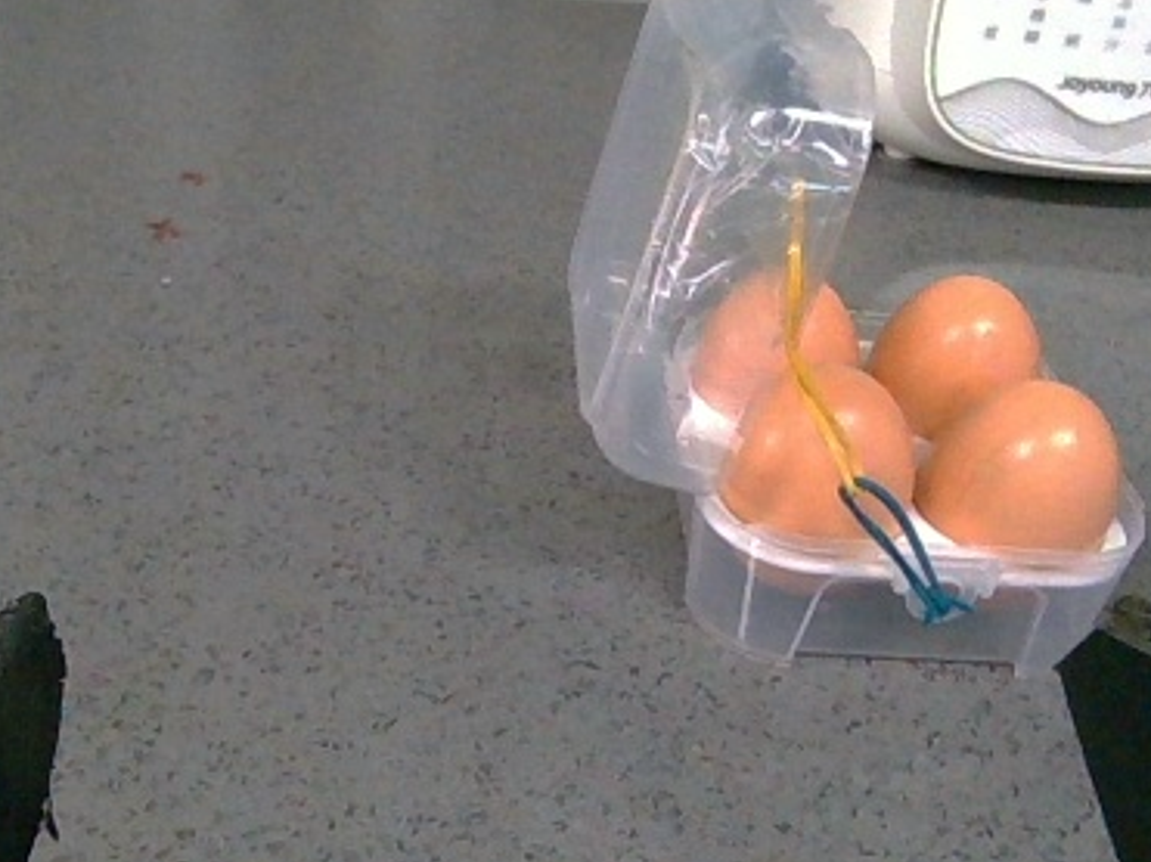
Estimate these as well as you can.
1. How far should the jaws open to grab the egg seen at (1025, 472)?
About 39 millimetres.
